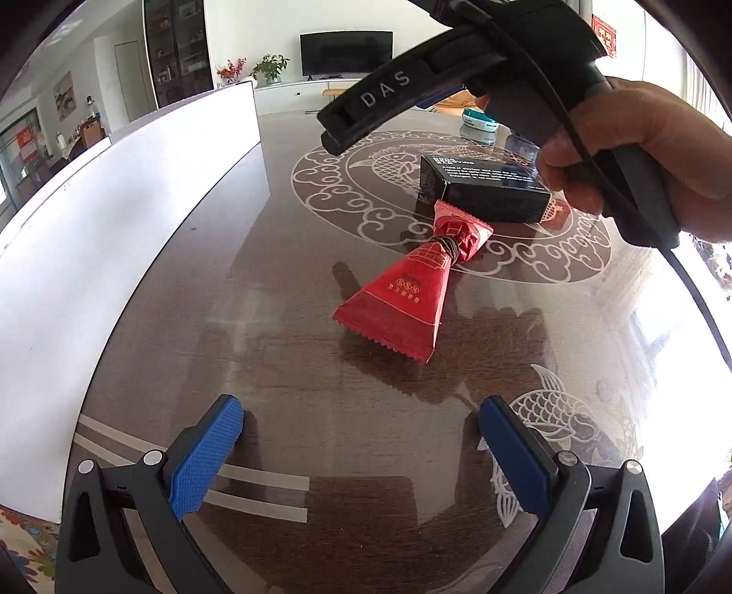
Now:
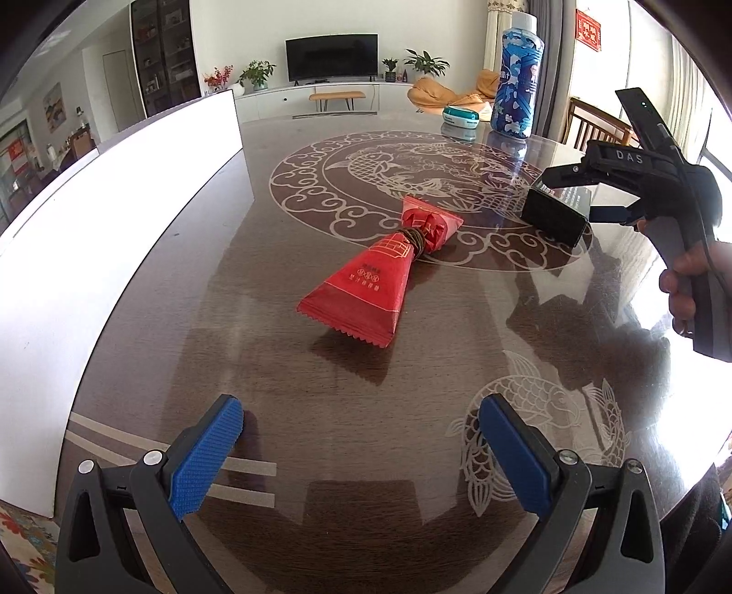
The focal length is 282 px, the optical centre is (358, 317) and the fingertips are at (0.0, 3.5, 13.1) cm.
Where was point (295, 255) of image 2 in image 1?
[323, 257]
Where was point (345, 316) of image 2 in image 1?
[384, 328]
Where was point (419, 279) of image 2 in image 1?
[451, 289]
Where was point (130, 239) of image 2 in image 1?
[144, 233]
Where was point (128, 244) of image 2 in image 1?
[143, 238]
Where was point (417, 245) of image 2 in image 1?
[452, 255]
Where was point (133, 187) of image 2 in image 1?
[149, 178]
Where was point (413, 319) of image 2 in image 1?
[447, 331]
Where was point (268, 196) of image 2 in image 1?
[291, 193]
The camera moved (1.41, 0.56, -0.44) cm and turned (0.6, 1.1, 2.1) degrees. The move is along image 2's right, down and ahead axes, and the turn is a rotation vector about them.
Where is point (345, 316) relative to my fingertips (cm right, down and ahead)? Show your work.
Same point in image 1: (384, 328)
Lens distortion: small
Without the rotation = (384, 328) rotated by (-0.6, -1.1, -2.1) degrees = (379, 330)
Shift in x = 379 - 345 = 34 px
Pixels from centre = 379 - 358 = 21 px
Depth = (focal length * move right - pixels from centre * move ahead) / shift = (282 * 1.41 - 21 * (-0.44)) / 34 = (397.62 - (-9.24)) / 34 = 406.86 / 34 = 12.0 cm
Right of the camera = (x - centre x) * depth / focal length = (345 - 358) * 12.0 / 282 = -0.6 cm
Down from the camera = (y - centre y) * depth / focal length = (316 - 317) * 12.0 / 282 = 0.0 cm
From the fingertips = (right, down, depth) - fingertips = (-0.6, 0.0, 12.0) - (0.0, 3.5, 13.1) = (-0.6, -3.5, -1.1) cm
Would the fingertips close on that exact spot? no
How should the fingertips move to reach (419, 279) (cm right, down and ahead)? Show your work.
Same point in image 1: (451, 289)
Lens distortion: too large to triangulate
Depth ≈ 16.2 cm
Right of the camera = (x - centre x) * depth / focal length = (419 - 358) * 16.2 / 282 = 3.5 cm
Down from the camera = (y - centre y) * depth / focal length = (279 - 317) * 16.2 / 282 = -2.2 cm
From the fingertips = (right, down, depth) - fingertips = (3.5, -2.2, 16.2) - (0.0, 3.5, 13.1) = (3.5, -5.7, 3.1) cm
Would the fingertips close on that exact spot? no
